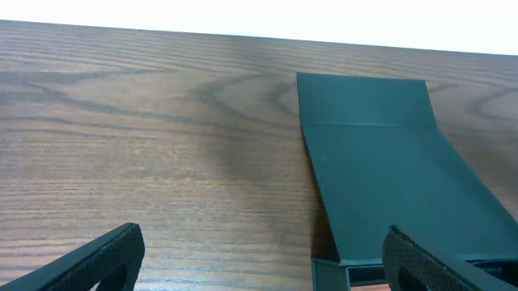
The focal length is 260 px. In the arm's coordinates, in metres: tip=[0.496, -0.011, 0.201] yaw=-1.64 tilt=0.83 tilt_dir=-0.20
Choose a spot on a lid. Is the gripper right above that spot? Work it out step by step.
Lid: at (396, 179)
Going straight down, the gripper lands at: (232, 243)
Offset right in the picture: about 0.179 m
Offset up in the picture: about 0.069 m
Picture right, in the arm's axes = (cos(yaw), sin(yaw)) = (cos(-1.64), sin(-1.64)) = (-0.069, -0.998)
Picture up, in the arm's axes = (-sin(yaw), cos(yaw)) = (0.998, -0.069)
Move = offset right * picture right + offset up * picture up = 0.179 * (-0.069, -0.998) + 0.069 * (0.998, -0.069) = (0.057, -0.183) m
New position = tip + move = (0.496, -0.011) + (0.057, -0.183) = (0.553, -0.194) m
Distance to move = sqrt(0.057^2 + (-0.183)^2) = 0.192 m
Lined up (within 0.02 m)? 0.192 >= 0.02, so no
